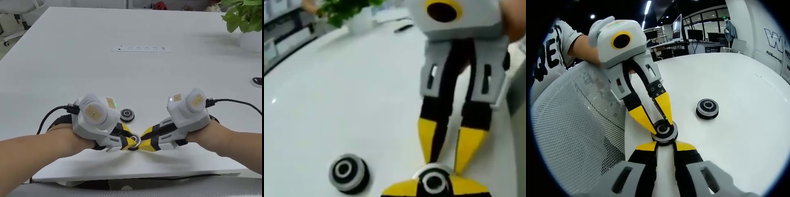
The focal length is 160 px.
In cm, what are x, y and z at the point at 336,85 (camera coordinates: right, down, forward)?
(-13.0, -2.8, 33.1)

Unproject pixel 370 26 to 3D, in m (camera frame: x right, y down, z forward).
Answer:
(-0.144, -0.370, 0.770)

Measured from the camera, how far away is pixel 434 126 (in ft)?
0.447

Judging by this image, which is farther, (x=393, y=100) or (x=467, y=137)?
(x=393, y=100)

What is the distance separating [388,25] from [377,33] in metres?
0.179

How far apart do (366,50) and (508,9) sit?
0.416m

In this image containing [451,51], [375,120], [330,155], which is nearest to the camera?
[451,51]

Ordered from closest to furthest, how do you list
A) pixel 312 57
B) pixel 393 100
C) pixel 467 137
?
pixel 467 137 < pixel 393 100 < pixel 312 57

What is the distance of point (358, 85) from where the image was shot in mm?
305

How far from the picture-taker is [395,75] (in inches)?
11.97

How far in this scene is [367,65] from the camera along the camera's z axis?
374mm

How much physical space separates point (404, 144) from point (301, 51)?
1039mm

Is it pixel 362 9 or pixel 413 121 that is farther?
pixel 362 9

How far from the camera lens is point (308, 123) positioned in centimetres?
24.8

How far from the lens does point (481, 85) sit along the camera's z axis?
0.113 m

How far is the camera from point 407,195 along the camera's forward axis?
0.271 feet

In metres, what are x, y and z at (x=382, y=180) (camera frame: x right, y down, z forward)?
(-0.016, 0.081, 0.144)

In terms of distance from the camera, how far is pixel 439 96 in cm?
13.9

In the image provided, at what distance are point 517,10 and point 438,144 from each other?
17.3 cm

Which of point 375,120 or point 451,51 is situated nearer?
point 451,51

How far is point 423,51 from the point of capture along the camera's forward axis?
14.77 inches

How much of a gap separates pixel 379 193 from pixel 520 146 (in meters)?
0.193

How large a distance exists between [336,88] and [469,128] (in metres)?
0.279
